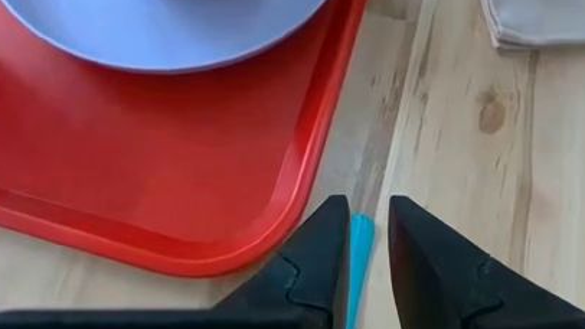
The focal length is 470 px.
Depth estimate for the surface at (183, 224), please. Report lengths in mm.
290 millimeters
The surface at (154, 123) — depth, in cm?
31.1 centimeters
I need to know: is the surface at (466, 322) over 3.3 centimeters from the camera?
yep
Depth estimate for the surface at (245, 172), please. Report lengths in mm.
301 millimeters
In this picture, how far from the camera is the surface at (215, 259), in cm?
26.4 centimeters
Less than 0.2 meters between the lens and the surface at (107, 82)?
nope
